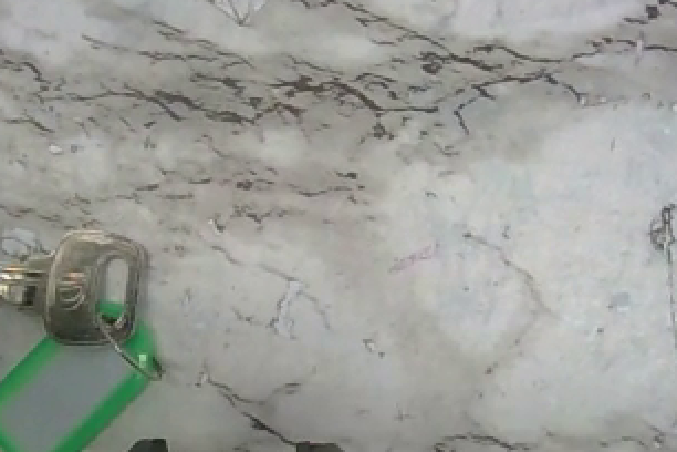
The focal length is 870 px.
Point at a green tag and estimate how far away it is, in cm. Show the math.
Position in the image: (63, 393)
Opposite edges: (20, 362), (93, 436)
Apparent size = sqrt((93 - 20)^2 + (436 - 362)^2) = 104 px
Physical size ≈ 2.2 cm
Distance = focal length * physical size / apparent size = 870 * 2.2 / 104 = 18.4 cm
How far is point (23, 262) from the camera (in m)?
0.185
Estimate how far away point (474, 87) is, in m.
0.176
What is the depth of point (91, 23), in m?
0.183
